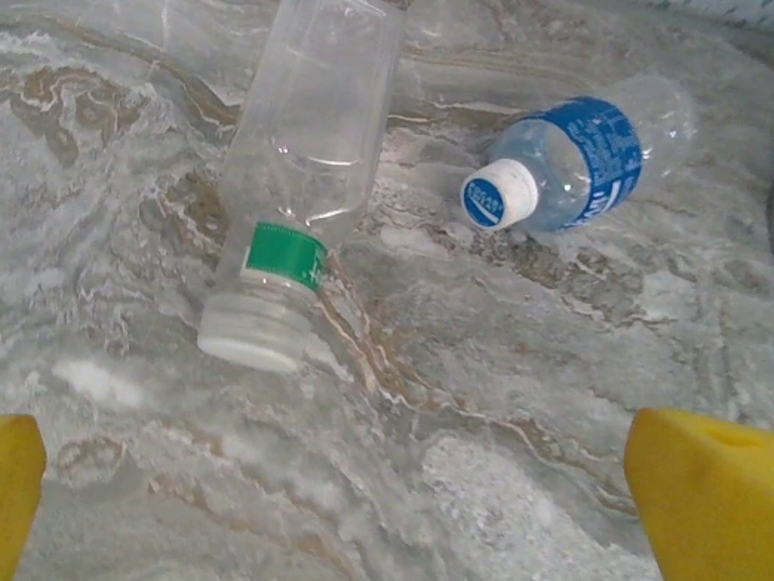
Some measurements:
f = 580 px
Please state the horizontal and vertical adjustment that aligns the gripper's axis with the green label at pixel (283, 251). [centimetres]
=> 1.7 cm left, then 2.8 cm down
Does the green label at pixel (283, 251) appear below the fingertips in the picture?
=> no
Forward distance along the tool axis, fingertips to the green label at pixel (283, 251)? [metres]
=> 0.119 m
